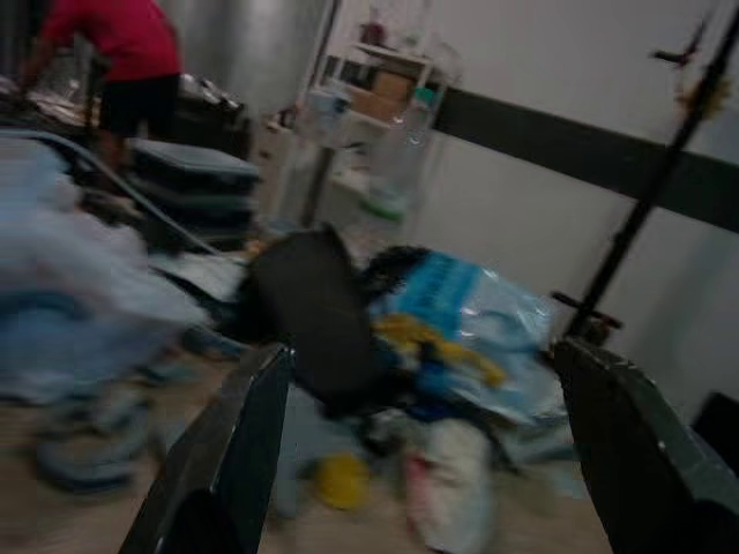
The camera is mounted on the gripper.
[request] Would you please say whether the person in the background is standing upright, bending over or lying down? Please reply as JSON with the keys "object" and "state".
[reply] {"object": "person", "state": "bending over"}
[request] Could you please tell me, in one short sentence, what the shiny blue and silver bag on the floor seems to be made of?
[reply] It seems to be made of plastic.
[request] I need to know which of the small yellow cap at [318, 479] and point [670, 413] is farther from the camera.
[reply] the small yellow cap at [318, 479]
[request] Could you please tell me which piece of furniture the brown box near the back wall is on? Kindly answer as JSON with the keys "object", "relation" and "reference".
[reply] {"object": "brown box", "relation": "on", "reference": "white shelf"}
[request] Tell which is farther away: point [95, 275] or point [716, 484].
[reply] point [95, 275]
